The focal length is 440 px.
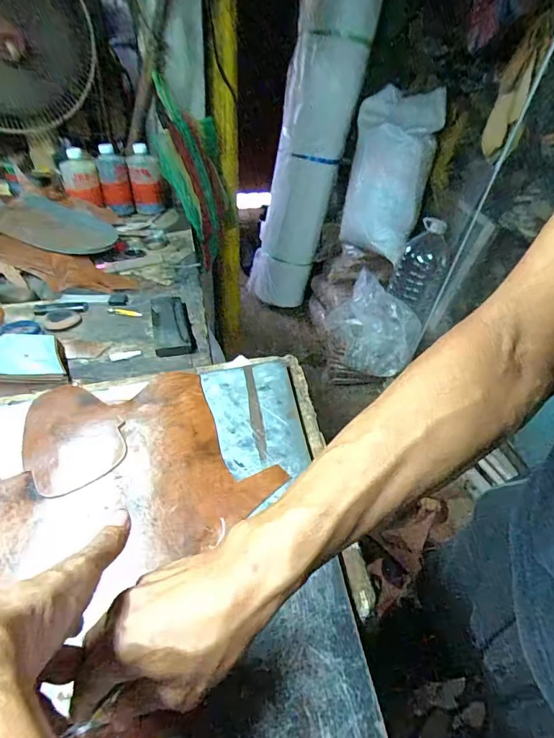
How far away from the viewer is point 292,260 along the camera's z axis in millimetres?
2305

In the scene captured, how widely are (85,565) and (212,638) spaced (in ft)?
0.267

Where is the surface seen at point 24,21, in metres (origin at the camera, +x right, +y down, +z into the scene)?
(-0.537, -0.739, 0.928)

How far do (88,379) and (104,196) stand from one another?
60.2 centimetres

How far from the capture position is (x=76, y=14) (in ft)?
3.165

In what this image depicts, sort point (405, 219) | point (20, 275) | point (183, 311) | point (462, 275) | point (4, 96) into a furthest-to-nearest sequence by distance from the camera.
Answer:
point (405, 219)
point (462, 275)
point (4, 96)
point (20, 275)
point (183, 311)

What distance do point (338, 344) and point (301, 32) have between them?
3.847 ft

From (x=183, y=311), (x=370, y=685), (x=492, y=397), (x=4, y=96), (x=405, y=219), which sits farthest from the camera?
(x=405, y=219)

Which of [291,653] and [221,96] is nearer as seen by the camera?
[291,653]

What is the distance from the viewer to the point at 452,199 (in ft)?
5.806

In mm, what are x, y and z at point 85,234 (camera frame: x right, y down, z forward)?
(-394, -275, 897)

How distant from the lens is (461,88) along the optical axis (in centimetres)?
178.9

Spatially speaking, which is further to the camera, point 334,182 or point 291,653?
point 334,182

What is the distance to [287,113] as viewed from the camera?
6.363ft

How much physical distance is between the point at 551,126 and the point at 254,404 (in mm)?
1405

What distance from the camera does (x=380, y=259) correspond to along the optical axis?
188.5 cm

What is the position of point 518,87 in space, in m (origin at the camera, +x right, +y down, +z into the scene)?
(0.730, -0.852, 1.321)

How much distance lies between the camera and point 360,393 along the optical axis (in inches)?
74.25

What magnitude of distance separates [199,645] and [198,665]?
1.2 centimetres

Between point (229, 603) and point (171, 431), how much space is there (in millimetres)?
255

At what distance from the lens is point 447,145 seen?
186.8 centimetres

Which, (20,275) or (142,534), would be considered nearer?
(142,534)

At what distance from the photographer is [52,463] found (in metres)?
0.450
